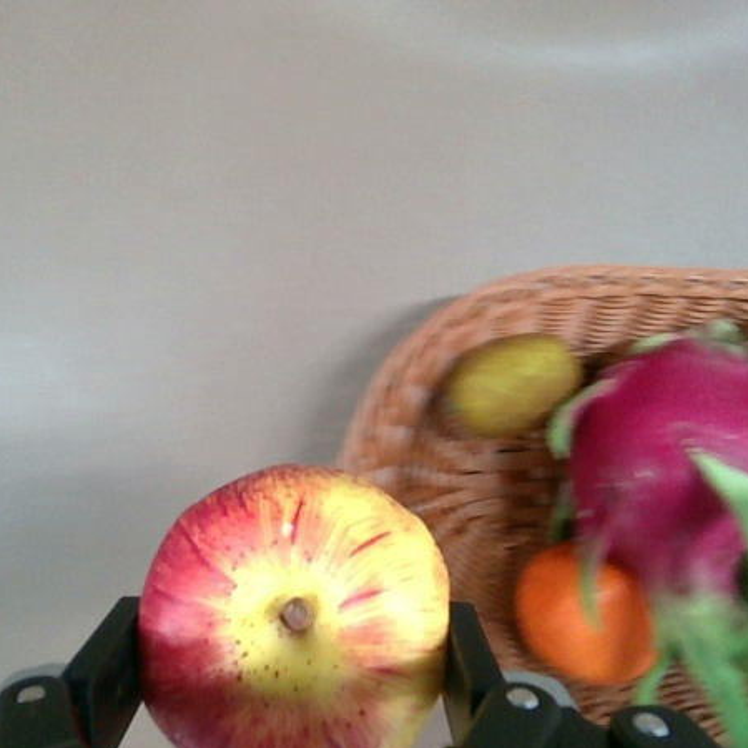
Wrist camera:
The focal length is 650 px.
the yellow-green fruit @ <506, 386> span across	67 mm.
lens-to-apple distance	130 mm.
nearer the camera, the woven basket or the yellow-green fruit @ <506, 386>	The yellow-green fruit.
